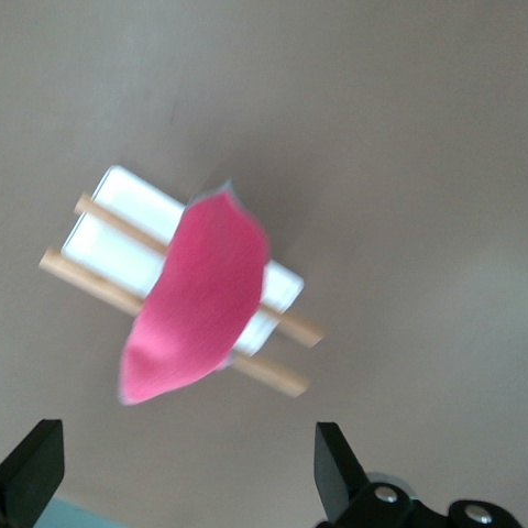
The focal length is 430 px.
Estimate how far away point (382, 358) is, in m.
0.510
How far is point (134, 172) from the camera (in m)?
0.416
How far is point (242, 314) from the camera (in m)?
0.317
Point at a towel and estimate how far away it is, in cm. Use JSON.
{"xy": [199, 307], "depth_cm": 30.8}
